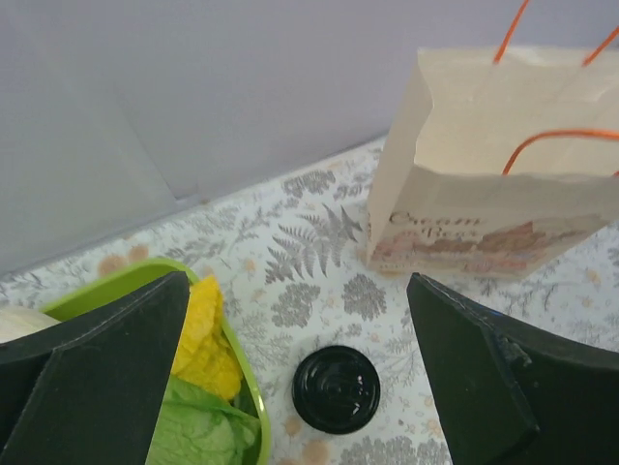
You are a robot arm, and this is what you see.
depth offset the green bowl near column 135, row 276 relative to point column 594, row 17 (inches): -5.1
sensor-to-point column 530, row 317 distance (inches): 19.2
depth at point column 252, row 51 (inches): 15.5
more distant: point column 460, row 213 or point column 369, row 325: point column 369, row 325
